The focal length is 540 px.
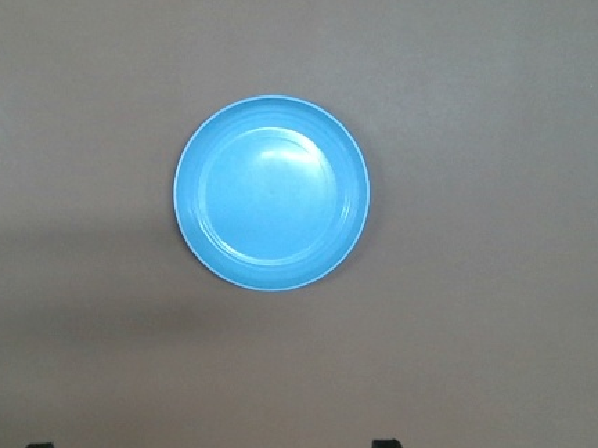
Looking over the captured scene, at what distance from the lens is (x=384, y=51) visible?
1.814 ft

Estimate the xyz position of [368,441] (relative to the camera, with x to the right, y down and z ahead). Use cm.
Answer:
(7.9, 24.7, 60.1)

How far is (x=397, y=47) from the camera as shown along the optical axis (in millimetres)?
553

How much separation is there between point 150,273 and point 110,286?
1.88 inches

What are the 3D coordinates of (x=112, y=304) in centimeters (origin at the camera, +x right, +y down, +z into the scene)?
(-20.5, 8.9, 57.0)

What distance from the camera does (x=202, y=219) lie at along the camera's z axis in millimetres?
555

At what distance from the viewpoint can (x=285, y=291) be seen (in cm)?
57.7

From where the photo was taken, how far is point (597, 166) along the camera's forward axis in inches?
22.70

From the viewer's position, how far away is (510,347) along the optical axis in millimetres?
596

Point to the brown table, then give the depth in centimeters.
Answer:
(497, 86), 56.3 centimeters

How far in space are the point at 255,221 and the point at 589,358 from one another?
392 mm

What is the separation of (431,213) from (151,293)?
1.017 feet

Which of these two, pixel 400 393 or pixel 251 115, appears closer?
pixel 251 115

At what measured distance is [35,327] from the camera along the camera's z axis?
0.57 metres

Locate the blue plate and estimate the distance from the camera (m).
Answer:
[273,192], 0.559 m

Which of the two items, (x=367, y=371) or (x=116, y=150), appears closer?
(x=116, y=150)

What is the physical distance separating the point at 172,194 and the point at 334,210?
170mm

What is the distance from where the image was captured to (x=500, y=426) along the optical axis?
606 mm
